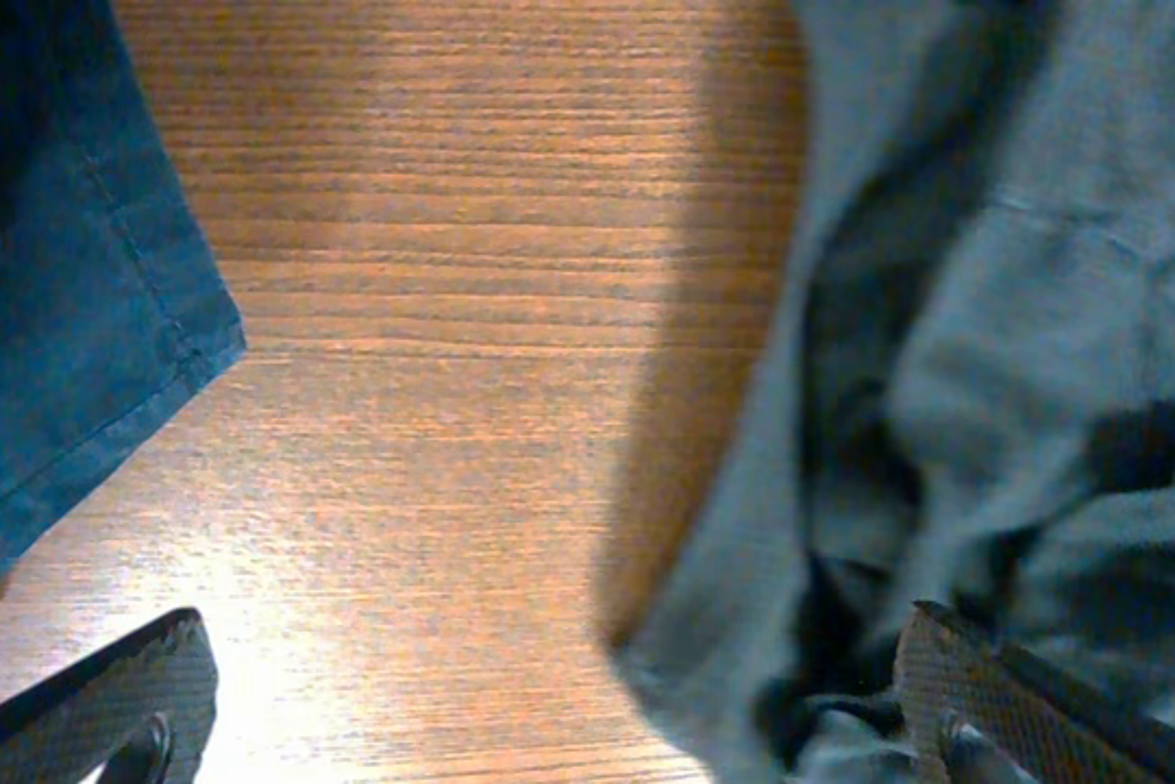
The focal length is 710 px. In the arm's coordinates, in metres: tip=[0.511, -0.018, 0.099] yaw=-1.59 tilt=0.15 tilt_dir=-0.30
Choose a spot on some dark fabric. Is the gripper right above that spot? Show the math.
Dark fabric: pixel (33, 366)
Where the gripper would land: (543, 401)
Offset right in the image ~ -0.090 m
Offset up in the image ~ 0.028 m
Image right, in the arm's axes = (cos(yaw), sin(yaw)) = (cos(-1.59), sin(-1.59)) = (-0.019, -1.000)
Image up, in the arm's axes = (-sin(yaw), cos(yaw)) = (1.000, -0.019)
Move = offset right * image right + offset up * image up = -0.090 * (-0.019, -1.000) + 0.028 * (1.000, -0.019) = (0.030, 0.089) m
New position = tip + move = (0.511, -0.018) + (0.030, 0.089) = (0.541, 0.071) m
Length of the move = sqrt(0.030**2 + 0.089**2) = 0.094 m
Lined up (within 0.02 m)? 0.094 >= 0.02, so no
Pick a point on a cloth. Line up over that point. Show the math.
Cloth: pixel (991, 460)
Where the gripper would land: (543, 401)
Offset right in the image ~ 0.124 m
Offset up in the image ~ -0.015 m
Image right, in the arm's axes = (cos(yaw), sin(yaw)) = (cos(-1.59), sin(-1.59)) = (-0.019, -1.000)
Image up, in the arm's axes = (-sin(yaw), cos(yaw)) = (1.000, -0.019)
Move = offset right * image right + offset up * image up = 0.124 * (-0.019, -1.000) + (-0.015) * (1.000, -0.019) = (-0.017, -0.124) m
New position = tip + move = (0.511, -0.018) + (-0.017, -0.124) = (0.494, -0.142) m
Length of the move = sqrt((-0.017)**2 + (-0.124)**2) = 0.125 m
Lined up before the move (within 0.02 m)? 0.125 >= 0.02, so no
